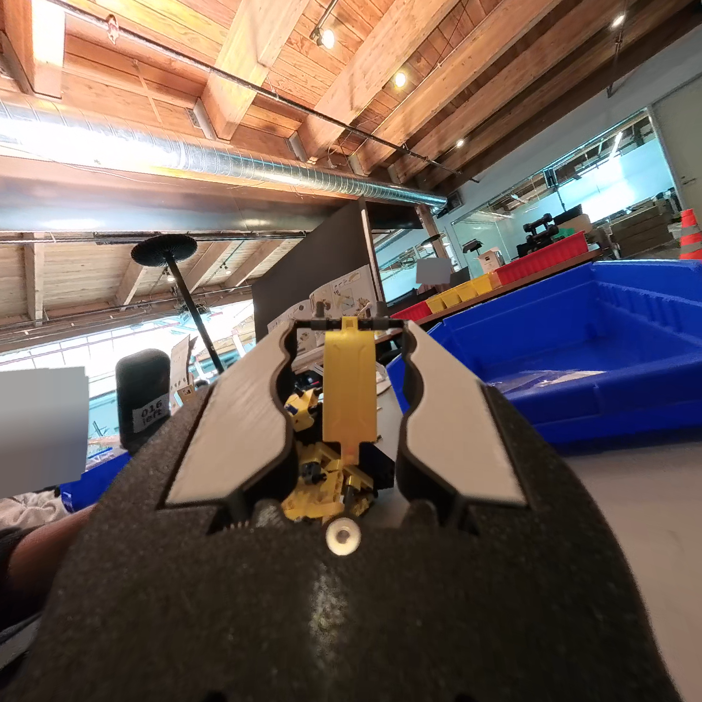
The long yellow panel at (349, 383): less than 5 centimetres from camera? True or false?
False.

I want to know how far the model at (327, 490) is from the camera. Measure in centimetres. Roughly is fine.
20 centimetres.

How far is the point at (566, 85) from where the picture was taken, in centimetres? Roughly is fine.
467 centimetres.

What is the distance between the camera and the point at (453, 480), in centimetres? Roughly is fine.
7 centimetres.

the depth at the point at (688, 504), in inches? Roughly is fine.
6 inches.

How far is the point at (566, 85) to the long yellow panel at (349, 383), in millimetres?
7080 millimetres.

